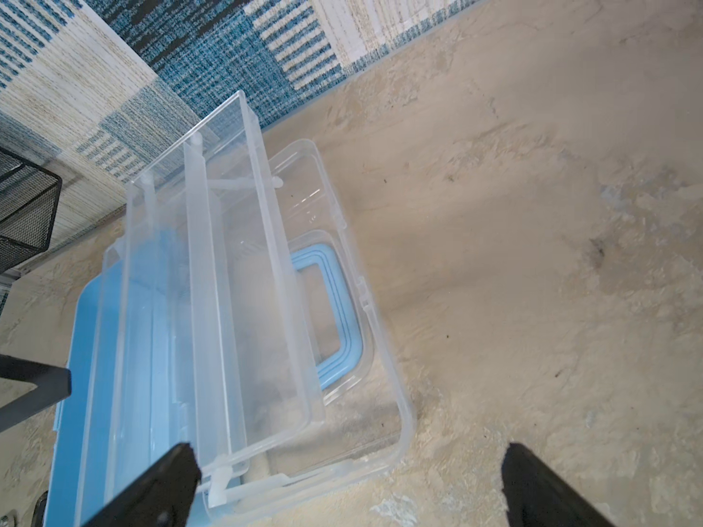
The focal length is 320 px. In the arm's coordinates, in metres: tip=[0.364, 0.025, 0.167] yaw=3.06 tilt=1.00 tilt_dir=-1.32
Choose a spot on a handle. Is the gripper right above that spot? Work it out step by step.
Handle: at (320, 255)
Spot straight below the gripper: (449, 457)
Offset right in the image ≈ -0.101 m
Offset up in the image ≈ 0.169 m
Image right, in the arm's axes = (cos(yaw), sin(yaw)) = (cos(3.06), sin(3.06)) = (-0.997, 0.082)
Image up, in the arm's axes = (-sin(yaw), cos(yaw)) = (-0.082, -0.997)
Move = offset right × image right + offset up × image up = -0.101 × (-0.997, 0.082) + 0.169 × (-0.082, -0.997) = (0.087, -0.177) m
New position = tip + move = (0.364, 0.025) + (0.087, -0.177) = (0.451, -0.152) m
Distance to move = √(0.087² + (-0.177)²) = 0.197 m
Lined up (within 0.02 m)? 0.197 ≥ 0.02, so no
